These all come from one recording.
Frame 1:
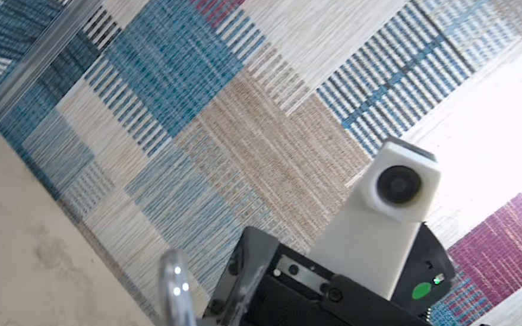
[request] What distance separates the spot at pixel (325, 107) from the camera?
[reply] 758 millimetres.
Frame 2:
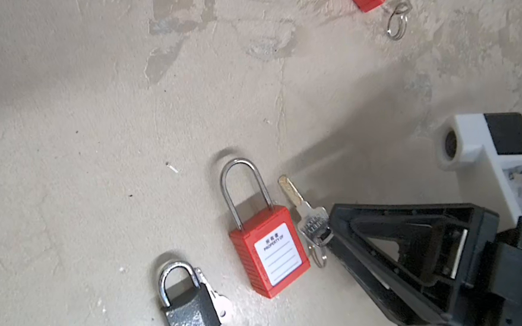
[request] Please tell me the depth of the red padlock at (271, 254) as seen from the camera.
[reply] 263 millimetres.
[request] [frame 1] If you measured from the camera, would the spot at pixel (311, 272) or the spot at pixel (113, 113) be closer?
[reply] The spot at pixel (311, 272).
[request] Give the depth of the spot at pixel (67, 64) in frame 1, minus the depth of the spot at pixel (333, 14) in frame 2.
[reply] 455 millimetres.
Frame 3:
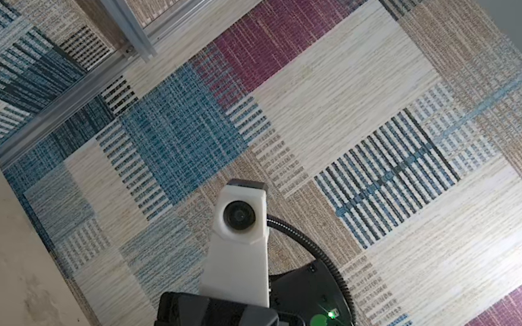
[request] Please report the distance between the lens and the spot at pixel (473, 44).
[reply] 819 millimetres.
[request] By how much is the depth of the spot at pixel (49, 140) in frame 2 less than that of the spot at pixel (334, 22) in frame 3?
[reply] 616 millimetres.
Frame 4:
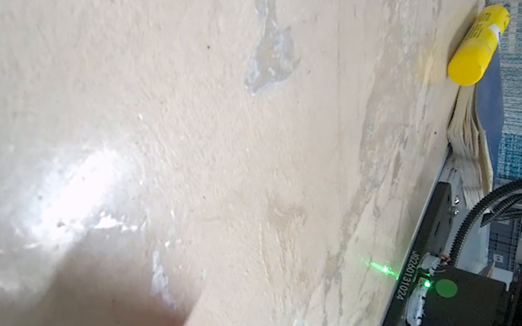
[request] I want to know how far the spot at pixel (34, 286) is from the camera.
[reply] 82 millimetres.
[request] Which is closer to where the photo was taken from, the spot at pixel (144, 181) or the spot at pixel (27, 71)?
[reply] The spot at pixel (27, 71).
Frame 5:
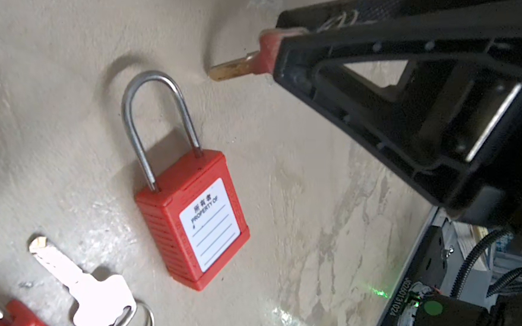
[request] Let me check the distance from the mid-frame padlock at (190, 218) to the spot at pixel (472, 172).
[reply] 104 millimetres.
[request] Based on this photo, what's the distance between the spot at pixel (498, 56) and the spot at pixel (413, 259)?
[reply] 341 millimetres.
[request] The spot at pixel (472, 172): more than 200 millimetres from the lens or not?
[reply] No.
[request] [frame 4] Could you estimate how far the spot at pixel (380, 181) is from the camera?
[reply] 265 millimetres.
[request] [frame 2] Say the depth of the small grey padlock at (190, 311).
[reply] 240 millimetres.
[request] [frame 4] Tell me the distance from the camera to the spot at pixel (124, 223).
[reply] 101 millimetres.
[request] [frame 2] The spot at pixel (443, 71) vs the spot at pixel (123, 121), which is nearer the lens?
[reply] The spot at pixel (123, 121).
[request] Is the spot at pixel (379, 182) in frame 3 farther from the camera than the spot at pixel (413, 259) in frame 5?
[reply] Yes.
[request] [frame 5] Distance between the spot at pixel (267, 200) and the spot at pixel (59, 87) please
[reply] 133 millimetres.
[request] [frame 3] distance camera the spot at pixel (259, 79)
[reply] 819 millimetres.
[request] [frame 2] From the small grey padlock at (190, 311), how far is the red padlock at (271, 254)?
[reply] 62 millimetres.
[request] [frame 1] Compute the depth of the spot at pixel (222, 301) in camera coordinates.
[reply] 223 millimetres.
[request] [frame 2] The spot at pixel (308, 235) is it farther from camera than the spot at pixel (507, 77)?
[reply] No.
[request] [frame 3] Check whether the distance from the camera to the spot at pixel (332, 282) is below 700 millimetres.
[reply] Yes.
